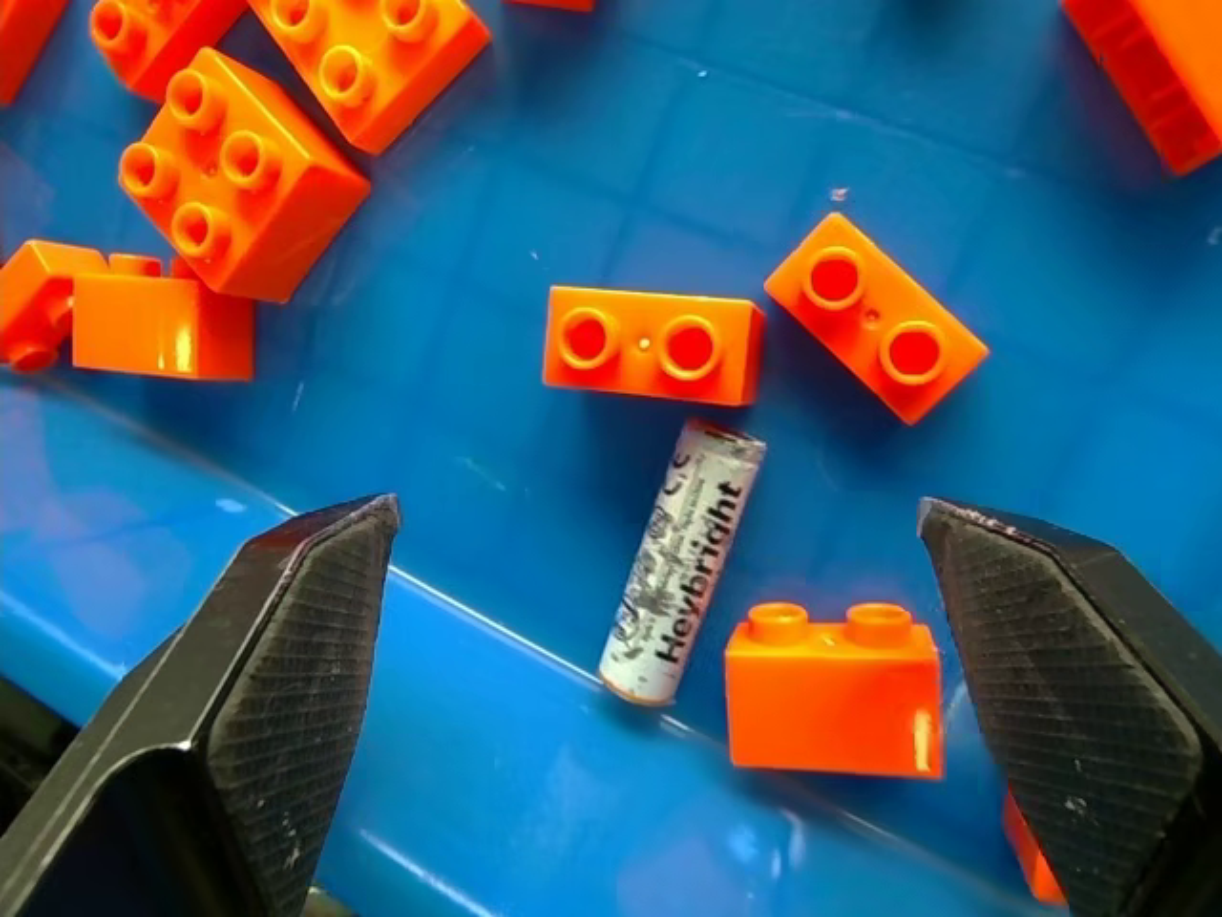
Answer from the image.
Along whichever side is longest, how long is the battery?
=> around 5.0 centimeters
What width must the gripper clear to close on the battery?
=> Maybe 1.4 centimeters.
